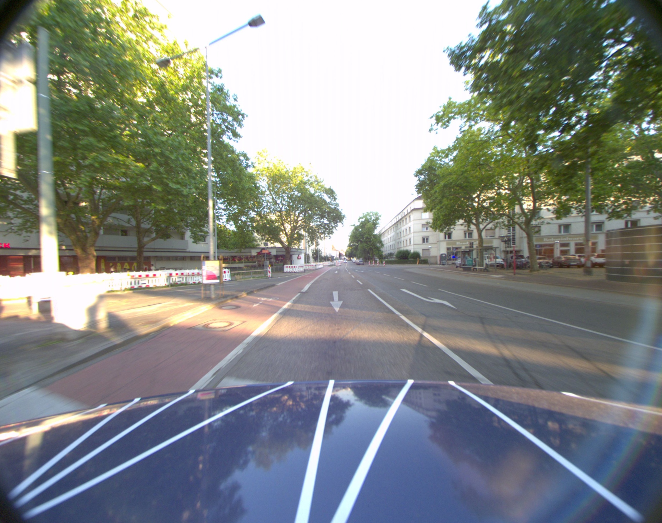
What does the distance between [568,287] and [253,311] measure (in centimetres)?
1635

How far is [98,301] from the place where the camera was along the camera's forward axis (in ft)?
15.9

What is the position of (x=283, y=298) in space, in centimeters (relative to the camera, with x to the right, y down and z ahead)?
(-228, 162, 1082)

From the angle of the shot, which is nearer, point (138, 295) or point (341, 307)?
point (341, 307)

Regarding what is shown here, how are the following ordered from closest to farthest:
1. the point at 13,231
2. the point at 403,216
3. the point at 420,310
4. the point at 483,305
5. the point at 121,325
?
the point at 121,325
the point at 420,310
the point at 483,305
the point at 13,231
the point at 403,216

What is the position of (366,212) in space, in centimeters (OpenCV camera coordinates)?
(1124, -1712, 7669)

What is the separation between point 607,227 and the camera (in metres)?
36.9

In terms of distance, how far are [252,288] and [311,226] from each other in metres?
20.9

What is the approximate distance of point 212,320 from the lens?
681cm

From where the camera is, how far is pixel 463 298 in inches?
395

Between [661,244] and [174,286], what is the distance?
26978mm

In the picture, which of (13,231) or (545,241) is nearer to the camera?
(13,231)

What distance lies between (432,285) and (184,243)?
36.8m

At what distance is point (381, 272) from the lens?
28234mm

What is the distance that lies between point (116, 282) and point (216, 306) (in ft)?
37.7

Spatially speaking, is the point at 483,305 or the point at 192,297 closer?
the point at 483,305

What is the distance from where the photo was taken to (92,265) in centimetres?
1856

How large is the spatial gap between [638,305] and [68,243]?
42964 mm

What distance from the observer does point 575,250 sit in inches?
1514

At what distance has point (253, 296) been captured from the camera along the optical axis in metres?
11.5

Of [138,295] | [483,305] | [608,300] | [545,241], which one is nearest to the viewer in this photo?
[483,305]

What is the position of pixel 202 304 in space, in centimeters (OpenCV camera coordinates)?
(-486, 151, 870)

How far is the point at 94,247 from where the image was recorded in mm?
18423
